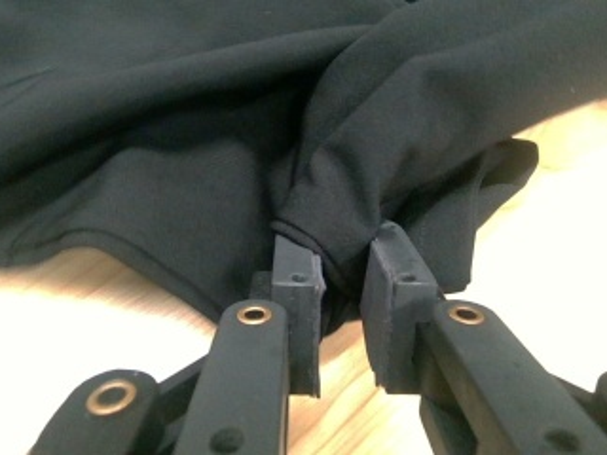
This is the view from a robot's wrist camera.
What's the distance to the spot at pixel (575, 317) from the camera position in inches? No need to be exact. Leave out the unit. 6
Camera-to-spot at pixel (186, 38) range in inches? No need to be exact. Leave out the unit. 7
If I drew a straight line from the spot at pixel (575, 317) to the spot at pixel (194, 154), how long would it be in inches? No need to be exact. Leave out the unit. 6
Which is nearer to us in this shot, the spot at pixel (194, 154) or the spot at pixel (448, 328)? spot at pixel (448, 328)
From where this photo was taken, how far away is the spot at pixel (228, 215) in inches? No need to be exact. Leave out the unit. 5
